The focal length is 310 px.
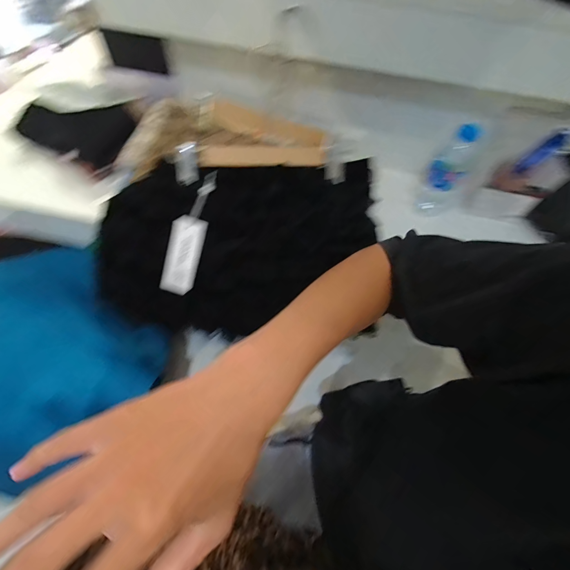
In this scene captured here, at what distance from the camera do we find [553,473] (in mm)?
386

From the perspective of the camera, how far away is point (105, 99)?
589 mm

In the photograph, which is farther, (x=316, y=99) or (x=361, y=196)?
(x=316, y=99)

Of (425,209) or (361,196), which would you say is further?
(425,209)

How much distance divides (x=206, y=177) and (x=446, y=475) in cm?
57.8

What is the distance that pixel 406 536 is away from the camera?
421 millimetres

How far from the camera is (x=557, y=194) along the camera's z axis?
1.830 ft

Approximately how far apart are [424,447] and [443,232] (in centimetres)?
39.4

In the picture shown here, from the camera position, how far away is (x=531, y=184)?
53.5cm

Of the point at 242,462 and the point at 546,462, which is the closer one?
the point at 242,462

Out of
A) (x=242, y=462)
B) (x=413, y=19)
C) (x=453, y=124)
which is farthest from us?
(x=453, y=124)

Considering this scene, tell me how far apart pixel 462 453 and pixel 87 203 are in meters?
0.753

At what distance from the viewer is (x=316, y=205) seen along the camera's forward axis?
506 millimetres

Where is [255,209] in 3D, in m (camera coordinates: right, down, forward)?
(-0.047, -0.121, 0.488)

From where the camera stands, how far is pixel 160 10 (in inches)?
19.54

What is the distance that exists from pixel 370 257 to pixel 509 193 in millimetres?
416

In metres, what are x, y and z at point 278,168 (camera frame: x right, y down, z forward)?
(-0.011, -0.193, 0.509)

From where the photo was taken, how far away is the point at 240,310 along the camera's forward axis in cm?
51.3

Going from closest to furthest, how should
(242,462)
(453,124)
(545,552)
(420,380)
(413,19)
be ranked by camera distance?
(242,462) → (545,552) → (413,19) → (453,124) → (420,380)

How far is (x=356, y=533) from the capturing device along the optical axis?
432mm

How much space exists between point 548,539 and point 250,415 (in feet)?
1.463

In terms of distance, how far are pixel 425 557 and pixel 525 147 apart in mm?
750

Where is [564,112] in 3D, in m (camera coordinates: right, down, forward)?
(0.469, -0.290, 0.514)
